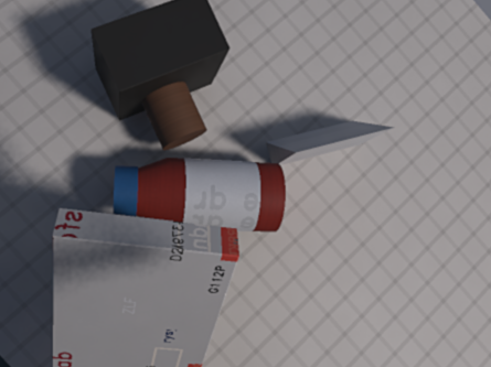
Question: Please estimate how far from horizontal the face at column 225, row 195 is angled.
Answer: 7°

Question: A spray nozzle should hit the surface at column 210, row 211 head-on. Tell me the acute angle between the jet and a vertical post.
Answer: 33°

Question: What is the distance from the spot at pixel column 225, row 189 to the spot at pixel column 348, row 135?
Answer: 84 mm

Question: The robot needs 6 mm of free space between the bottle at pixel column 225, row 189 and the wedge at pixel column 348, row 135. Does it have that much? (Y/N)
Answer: N

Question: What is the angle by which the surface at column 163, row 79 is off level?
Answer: 89°

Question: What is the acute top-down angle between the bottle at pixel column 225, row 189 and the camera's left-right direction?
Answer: 1°

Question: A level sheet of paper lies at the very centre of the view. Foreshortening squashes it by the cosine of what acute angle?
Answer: 15°

